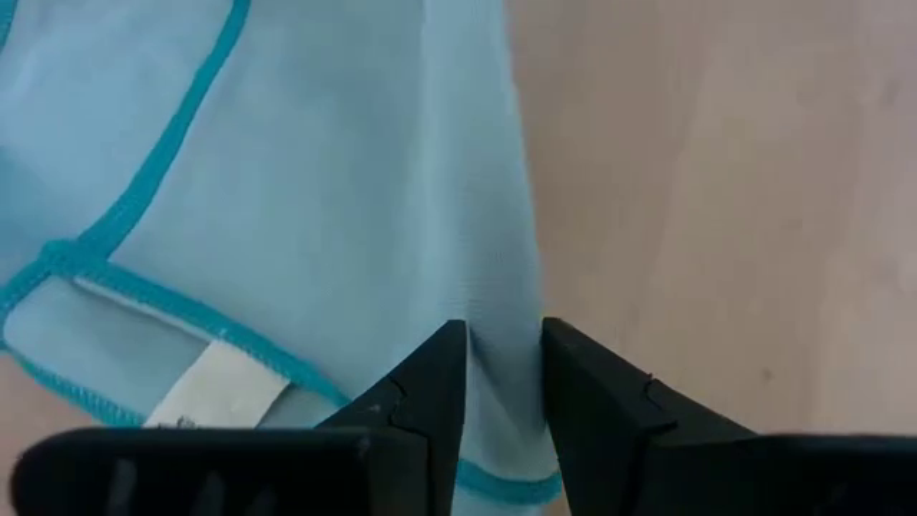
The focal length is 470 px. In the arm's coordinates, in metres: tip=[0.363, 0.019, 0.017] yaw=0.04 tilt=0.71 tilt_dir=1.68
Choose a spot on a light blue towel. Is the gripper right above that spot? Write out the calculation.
Light blue towel: at (262, 164)
Spot straight below the gripper: (505, 344)
Offset right in the image ≈ -0.078 m
Offset up in the image ≈ 0.065 m
Image right, in the arm's axes = (cos(yaw), sin(yaw)) = (cos(0.04), sin(0.04)) = (0.999, 0.040)
Image up, in the arm's axes = (-sin(yaw), cos(yaw)) = (-0.040, 0.999)
Move = offset right * image right + offset up * image up = -0.078 * (0.999, 0.040) + 0.065 * (-0.040, 0.999) = (-0.081, 0.062) m
New position = tip + move = (0.363, 0.019) + (-0.081, 0.062) = (0.282, 0.081) m
Distance to move = sqrt((-0.081)^2 + 0.062^2) = 0.102 m
Lined up (within 0.02 m)? 0.102 >= 0.02, so no
